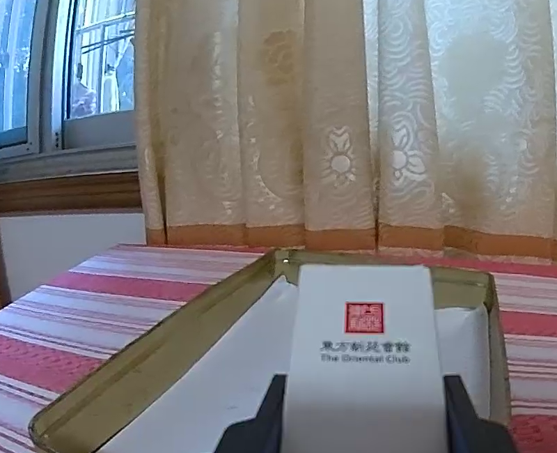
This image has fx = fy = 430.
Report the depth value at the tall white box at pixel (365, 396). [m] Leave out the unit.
0.096
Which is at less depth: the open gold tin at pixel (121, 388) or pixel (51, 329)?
open gold tin at pixel (121, 388)
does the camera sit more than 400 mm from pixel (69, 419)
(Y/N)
N
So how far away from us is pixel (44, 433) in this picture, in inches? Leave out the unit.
6.2
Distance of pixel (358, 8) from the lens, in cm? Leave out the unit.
47.4
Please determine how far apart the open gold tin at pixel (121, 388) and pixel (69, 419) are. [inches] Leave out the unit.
1.6
